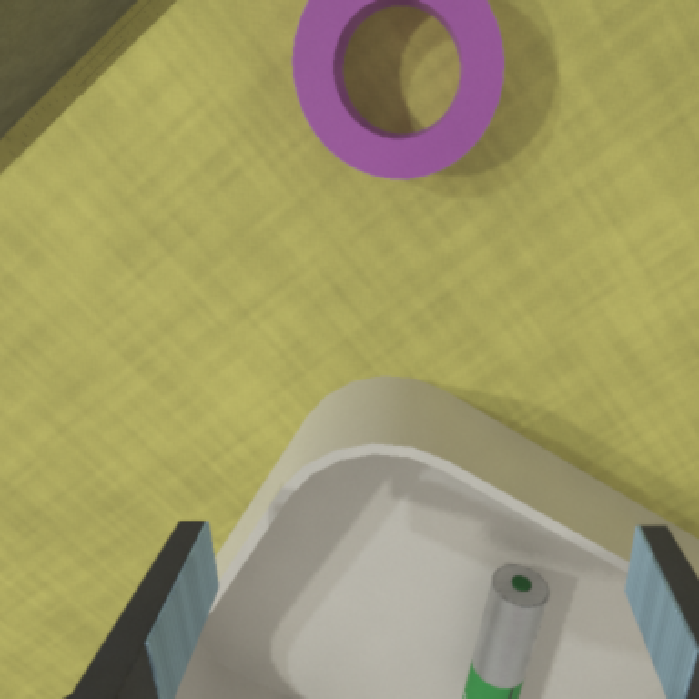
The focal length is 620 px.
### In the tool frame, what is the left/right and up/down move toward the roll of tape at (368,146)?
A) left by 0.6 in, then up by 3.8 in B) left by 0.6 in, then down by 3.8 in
A) left by 0.6 in, then up by 3.8 in

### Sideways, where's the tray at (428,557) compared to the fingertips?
right by 0.1 in

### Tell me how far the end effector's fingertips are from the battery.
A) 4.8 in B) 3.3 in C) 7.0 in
B) 3.3 in

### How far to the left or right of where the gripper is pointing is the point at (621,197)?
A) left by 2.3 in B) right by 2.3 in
B) right by 2.3 in

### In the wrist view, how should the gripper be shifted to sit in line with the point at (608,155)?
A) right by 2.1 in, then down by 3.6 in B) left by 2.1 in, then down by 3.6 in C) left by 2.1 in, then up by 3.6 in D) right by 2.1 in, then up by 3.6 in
D) right by 2.1 in, then up by 3.6 in

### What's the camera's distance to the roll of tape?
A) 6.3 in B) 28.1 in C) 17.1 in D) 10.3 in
A) 6.3 in

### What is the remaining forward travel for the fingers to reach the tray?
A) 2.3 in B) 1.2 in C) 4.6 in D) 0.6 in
A) 2.3 in

